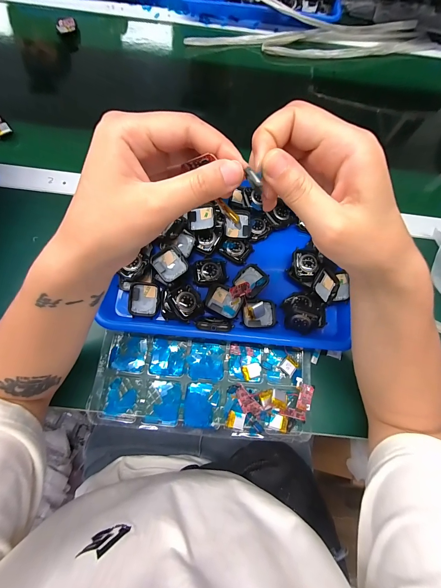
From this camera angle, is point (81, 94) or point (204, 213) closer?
point (204, 213)

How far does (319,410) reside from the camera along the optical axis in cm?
32.8

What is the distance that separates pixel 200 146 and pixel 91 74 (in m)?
1.694

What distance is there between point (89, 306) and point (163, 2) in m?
0.738

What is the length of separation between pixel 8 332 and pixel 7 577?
0.528 ft

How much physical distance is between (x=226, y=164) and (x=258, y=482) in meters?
0.424

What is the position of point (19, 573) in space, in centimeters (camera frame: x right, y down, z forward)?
(-13.3, 18.6, 17.3)

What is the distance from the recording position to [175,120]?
135mm

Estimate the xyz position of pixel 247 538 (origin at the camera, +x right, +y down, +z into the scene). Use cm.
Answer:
(2.5, 22.7, 24.2)

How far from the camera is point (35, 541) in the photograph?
0.197 meters

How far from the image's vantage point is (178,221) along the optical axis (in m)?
0.336

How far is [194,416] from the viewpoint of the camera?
315 millimetres

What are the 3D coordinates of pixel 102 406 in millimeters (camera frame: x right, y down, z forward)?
(-142, 135, 313)

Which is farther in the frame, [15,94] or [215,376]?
[15,94]

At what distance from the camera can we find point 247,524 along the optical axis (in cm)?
25.6

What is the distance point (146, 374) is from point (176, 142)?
26.1cm

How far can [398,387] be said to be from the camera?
23.1 centimetres

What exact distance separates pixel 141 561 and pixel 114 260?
0.226 meters

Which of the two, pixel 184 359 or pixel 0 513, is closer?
pixel 0 513

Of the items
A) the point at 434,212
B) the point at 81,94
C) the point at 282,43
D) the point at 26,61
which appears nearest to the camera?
the point at 282,43

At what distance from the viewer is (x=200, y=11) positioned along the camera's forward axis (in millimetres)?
537

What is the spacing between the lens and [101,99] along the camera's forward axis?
1.434m

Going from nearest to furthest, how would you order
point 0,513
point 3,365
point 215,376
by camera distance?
point 0,513
point 3,365
point 215,376
